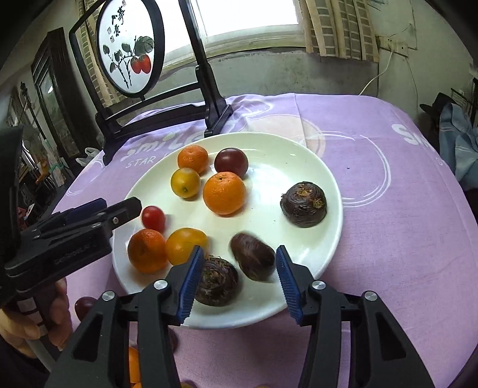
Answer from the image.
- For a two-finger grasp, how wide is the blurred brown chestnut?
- The blurred brown chestnut: about 0.027m.
